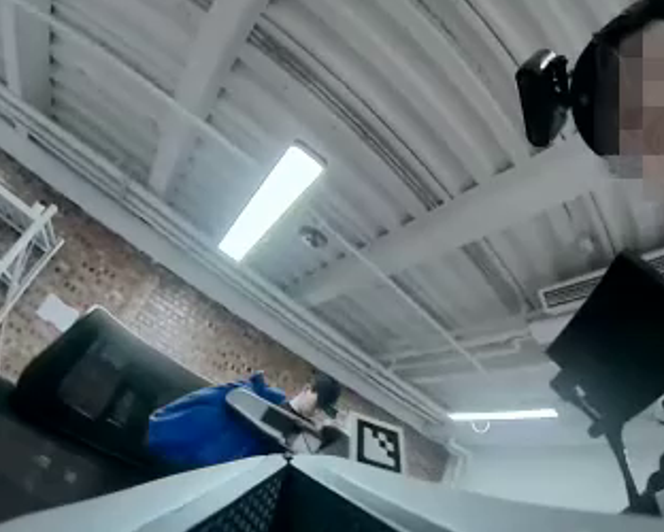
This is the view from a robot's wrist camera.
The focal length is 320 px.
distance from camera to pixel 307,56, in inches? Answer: about 63.8 inches
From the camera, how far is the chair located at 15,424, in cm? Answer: about 21.4 centimetres
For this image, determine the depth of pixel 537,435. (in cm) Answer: about 336.9 centimetres
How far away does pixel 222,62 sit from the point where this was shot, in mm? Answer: about 1566 millimetres
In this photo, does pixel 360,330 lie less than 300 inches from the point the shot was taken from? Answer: yes
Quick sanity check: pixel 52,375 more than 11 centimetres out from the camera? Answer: yes
